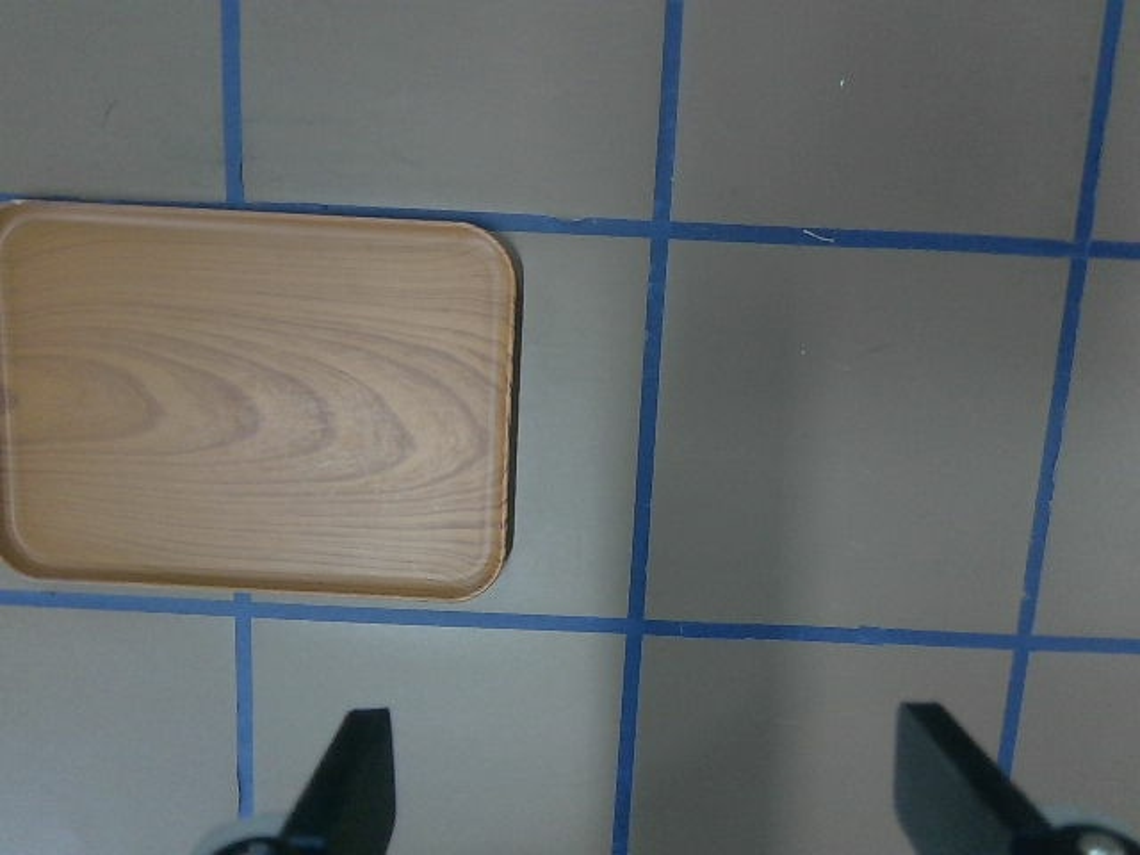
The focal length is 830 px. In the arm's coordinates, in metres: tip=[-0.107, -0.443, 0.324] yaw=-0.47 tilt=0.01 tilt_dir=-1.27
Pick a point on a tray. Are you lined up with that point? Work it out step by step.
Tray: pixel (252, 399)
Going straight down, the gripper lands at: (596, 458)
Error right in the image: about -0.203 m
Error up in the image: about 0.040 m
Image right, in the arm's axes = (cos(yaw), sin(yaw)) = (cos(-0.47), sin(-0.47)) = (0.892, -0.453)
Image up, in the arm's axes = (-sin(yaw), cos(yaw)) = (0.453, 0.892)
Move = error right * image right + error up * image up = -0.203 * (0.892, -0.453) + 0.040 * (0.453, 0.892) = (-0.163, 0.128) m
Goal = tip + move = (-0.107, -0.443) + (-0.163, 0.128) = (-0.270, -0.315) m
Distance to move = sqrt((-0.163)^2 + 0.128^2) = 0.207 m
Lined up (within 0.02 m)? 0.207 >= 0.02, so no
